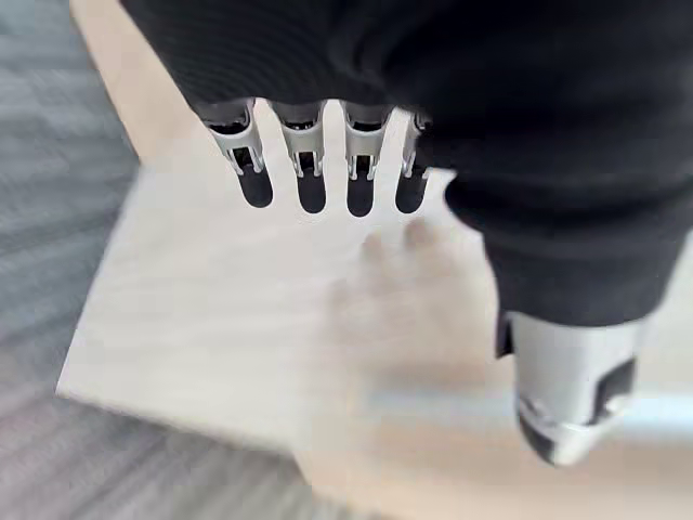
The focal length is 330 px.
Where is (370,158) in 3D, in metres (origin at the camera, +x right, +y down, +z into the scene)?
(0.007, -0.050, 0.149)

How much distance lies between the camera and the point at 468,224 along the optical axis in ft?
0.214

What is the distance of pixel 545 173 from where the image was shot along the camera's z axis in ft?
0.158

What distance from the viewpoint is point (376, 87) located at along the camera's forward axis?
7.5 cm

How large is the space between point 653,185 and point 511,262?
0.075 feet

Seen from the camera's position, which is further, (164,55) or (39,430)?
(39,430)

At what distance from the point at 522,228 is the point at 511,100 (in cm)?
2.0

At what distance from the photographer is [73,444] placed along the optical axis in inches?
19.37

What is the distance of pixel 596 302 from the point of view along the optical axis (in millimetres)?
58

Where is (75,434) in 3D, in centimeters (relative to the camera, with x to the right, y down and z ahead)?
(-42.8, 25.2, 49.6)

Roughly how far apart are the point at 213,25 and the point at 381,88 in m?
0.036

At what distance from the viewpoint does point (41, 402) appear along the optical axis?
1.554ft

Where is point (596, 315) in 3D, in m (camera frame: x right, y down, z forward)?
(0.044, 0.009, 0.060)

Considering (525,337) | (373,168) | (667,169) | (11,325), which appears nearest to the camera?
(667,169)

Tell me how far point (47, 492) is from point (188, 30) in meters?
0.675

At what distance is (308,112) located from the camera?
117 millimetres

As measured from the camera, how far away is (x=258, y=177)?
0.495 feet

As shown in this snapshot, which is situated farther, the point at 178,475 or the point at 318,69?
the point at 178,475

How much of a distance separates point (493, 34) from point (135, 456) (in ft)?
2.378

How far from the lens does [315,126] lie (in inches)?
5.23

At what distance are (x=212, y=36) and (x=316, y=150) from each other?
8.4 cm

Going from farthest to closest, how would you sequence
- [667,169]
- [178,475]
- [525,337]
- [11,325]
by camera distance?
[178,475], [11,325], [525,337], [667,169]

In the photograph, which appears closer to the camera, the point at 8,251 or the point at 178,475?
the point at 8,251
